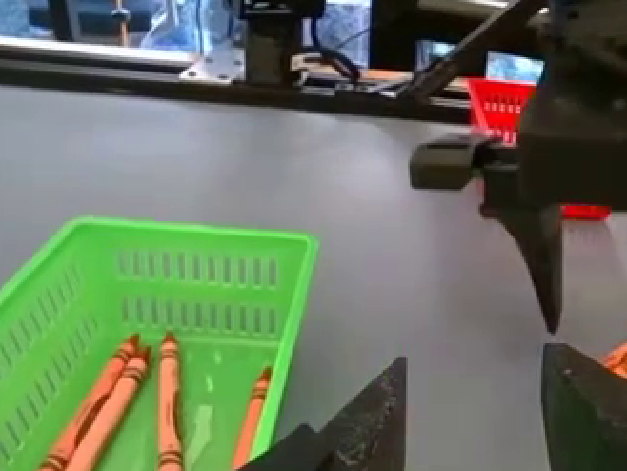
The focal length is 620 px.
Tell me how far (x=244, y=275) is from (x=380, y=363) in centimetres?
7.8

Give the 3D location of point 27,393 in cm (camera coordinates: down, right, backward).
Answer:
(6.1, -10.8, -25.1)

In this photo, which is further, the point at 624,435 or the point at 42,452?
the point at 42,452

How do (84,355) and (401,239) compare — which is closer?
(84,355)

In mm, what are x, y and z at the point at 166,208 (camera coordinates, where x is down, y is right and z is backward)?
(-17, -95, -428)

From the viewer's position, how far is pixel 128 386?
268mm

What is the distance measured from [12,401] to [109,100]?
41.8 centimetres

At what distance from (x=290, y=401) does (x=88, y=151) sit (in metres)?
0.31

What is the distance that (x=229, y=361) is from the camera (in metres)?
0.29

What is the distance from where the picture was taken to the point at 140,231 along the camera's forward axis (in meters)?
0.29

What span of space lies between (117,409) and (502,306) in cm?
20.4

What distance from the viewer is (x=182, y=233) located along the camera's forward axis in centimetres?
28.9

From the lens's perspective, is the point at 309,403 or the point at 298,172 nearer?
the point at 309,403

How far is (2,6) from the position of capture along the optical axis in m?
3.09

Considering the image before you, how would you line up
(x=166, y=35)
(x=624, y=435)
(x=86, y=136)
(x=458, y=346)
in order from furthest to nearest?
1. (x=166, y=35)
2. (x=86, y=136)
3. (x=458, y=346)
4. (x=624, y=435)

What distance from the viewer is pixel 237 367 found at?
0.29 meters

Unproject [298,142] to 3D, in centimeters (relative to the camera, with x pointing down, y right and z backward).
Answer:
(-7.9, -1.1, -53.6)

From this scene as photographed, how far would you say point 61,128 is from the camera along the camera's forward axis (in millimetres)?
545

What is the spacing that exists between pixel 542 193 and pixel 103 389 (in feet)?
0.64

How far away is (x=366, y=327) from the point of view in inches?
12.70

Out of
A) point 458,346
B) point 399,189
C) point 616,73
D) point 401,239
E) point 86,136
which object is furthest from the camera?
point 86,136

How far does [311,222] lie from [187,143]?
161mm

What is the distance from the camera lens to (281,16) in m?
0.59
